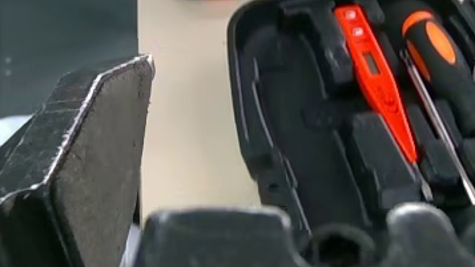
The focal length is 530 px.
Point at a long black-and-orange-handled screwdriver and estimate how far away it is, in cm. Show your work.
Location: (437, 56)
Opposite edges: (426, 80), (463, 58)
Size in the image = √((463 − 426)² + (80 − 58)²) = 43 px
Real size ≈ 2.3 cm
Distance = focal length × real size ÷ size in the image = 530 × 2.3 ÷ 43 = 28.3 cm
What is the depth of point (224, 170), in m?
0.255
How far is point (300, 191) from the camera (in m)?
0.233
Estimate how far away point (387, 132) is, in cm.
24.7
